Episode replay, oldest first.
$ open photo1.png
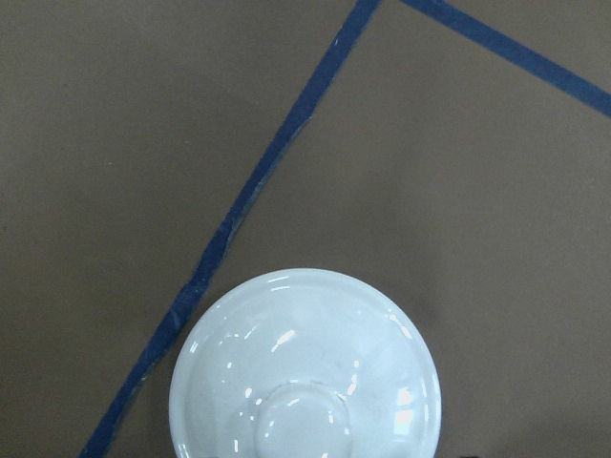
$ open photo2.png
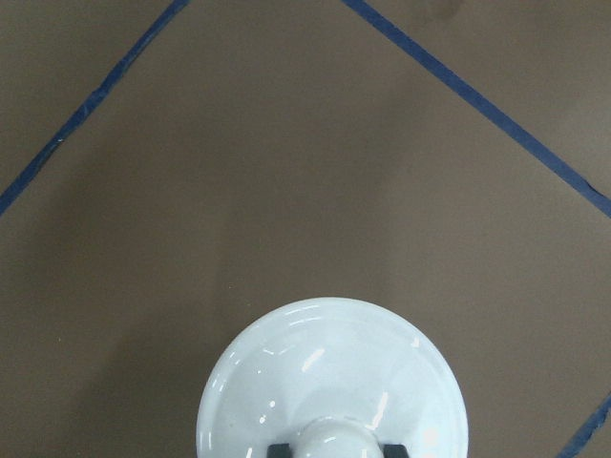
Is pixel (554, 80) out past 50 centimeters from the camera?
nope
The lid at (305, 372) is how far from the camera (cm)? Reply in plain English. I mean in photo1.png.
I'd say 17.5 centimeters.
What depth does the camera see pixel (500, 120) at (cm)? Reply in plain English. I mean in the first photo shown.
The camera is 19.8 centimeters from pixel (500, 120).
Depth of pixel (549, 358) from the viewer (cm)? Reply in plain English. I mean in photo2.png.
Roughly 28.6 centimeters from the viewpoint.
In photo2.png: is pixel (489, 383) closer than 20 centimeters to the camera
nope
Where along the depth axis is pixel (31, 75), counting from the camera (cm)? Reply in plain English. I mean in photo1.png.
Maybe 20.2 centimeters.
